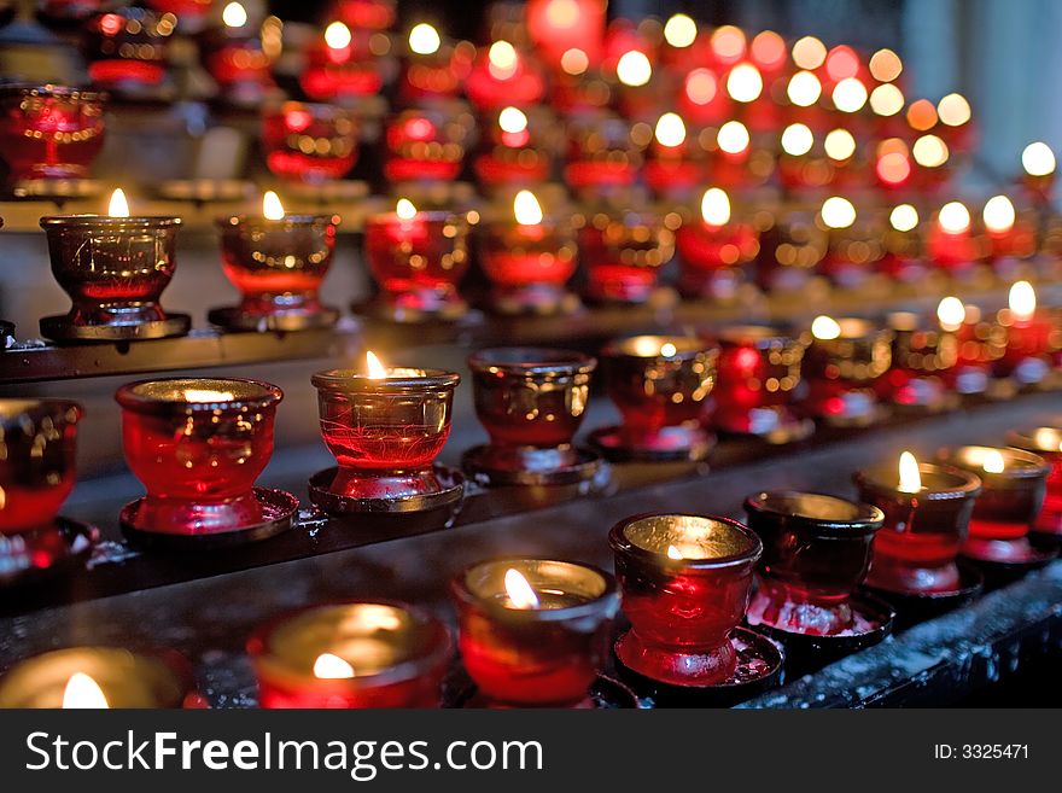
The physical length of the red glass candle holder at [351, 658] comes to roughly 7cm.
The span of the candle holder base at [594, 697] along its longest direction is 7cm.
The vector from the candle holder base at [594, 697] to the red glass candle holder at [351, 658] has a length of 10cm.
